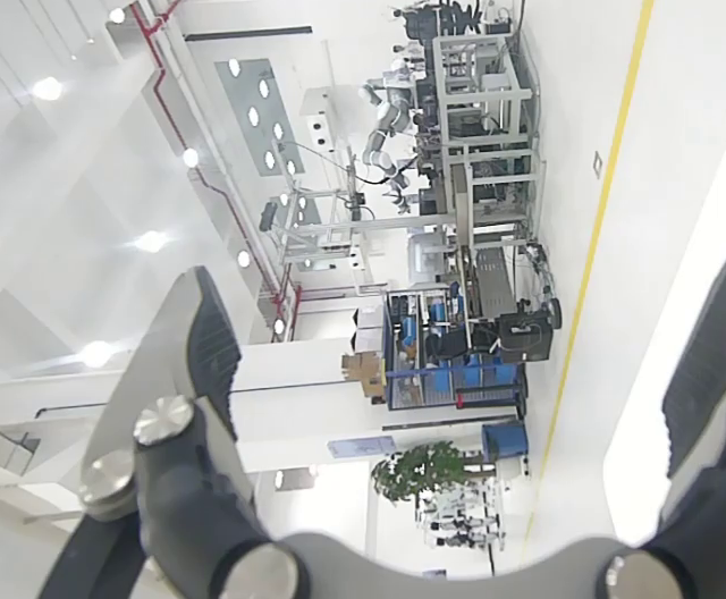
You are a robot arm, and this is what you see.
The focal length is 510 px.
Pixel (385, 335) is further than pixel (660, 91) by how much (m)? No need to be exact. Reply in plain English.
Something like 4.3 m.
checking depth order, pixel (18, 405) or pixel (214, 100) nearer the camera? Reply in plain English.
Pixel (18, 405), it seems.
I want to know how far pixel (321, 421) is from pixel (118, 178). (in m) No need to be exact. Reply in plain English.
Looks like 3.4 m.
